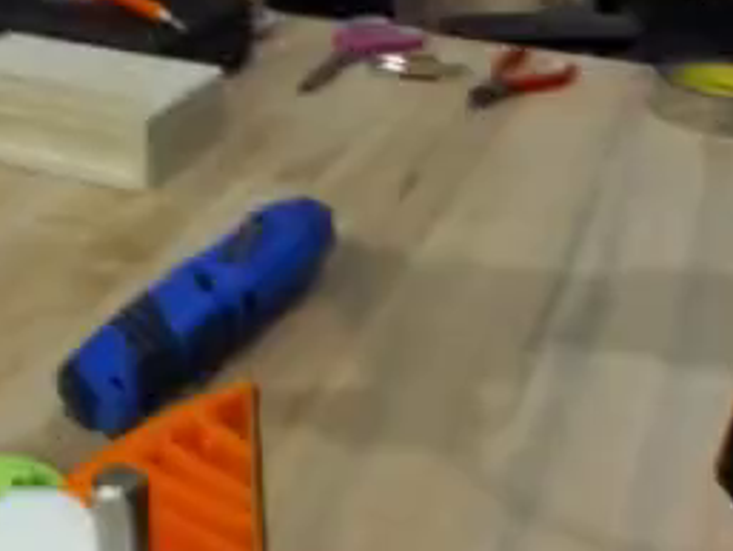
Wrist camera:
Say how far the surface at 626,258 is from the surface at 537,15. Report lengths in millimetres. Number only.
610
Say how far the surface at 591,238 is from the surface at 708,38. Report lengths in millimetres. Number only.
1807
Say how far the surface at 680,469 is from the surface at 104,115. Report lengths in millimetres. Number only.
417
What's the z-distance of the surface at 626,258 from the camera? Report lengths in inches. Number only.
25.1
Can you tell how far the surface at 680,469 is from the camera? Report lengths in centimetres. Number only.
46.3
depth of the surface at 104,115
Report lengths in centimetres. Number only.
67.3
